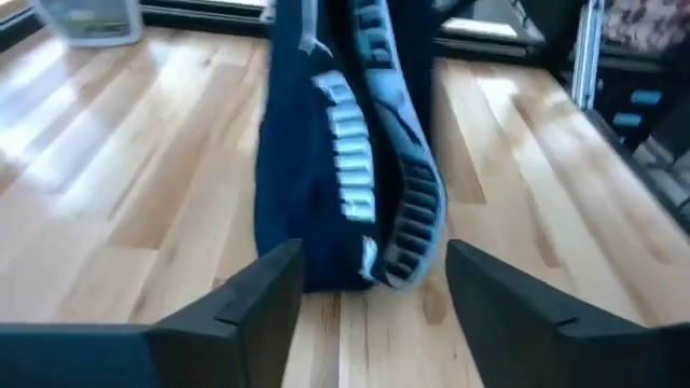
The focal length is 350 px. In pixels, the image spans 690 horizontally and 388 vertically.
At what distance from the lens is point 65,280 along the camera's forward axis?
8.83 inches

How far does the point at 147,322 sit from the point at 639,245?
39.0cm

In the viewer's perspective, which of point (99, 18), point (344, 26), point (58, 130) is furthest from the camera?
point (99, 18)

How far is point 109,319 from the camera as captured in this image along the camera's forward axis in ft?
0.692

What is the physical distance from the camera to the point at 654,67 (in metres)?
0.535

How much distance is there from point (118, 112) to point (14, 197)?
0.409 ft

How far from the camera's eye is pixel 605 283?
0.881 feet

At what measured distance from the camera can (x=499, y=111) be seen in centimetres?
43.4

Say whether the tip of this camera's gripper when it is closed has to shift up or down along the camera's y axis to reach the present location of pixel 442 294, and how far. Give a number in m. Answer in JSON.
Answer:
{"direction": "down", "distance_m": 0.050}

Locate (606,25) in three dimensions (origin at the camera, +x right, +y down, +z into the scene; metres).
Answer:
(0.359, -0.238, 0.479)

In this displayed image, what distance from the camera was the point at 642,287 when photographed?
270 mm

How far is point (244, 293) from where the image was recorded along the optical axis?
0.069 metres

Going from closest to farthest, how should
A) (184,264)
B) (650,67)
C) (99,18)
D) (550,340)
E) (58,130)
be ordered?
(550,340) → (184,264) → (58,130) → (99,18) → (650,67)

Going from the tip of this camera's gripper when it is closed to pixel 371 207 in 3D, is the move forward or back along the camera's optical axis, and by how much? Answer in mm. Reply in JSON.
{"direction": "forward", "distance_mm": 62}

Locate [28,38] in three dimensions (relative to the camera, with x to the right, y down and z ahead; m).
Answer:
(-0.397, -0.198, 0.431)

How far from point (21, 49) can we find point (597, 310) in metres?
0.593

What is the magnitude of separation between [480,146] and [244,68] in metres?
0.303

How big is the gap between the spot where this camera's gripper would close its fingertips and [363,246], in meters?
0.068

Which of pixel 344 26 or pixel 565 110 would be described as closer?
pixel 344 26

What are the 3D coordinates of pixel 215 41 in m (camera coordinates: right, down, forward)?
(-0.185, -0.218, 0.485)

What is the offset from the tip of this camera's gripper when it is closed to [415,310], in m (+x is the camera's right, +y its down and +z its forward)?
(0.036, 0.058, 0.127)

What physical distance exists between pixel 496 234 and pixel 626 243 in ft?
0.390

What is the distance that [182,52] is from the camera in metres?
0.453

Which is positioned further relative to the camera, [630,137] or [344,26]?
[630,137]

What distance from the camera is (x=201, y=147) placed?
12.97 inches

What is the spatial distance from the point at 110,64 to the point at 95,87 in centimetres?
5.5

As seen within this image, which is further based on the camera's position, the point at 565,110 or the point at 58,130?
the point at 565,110
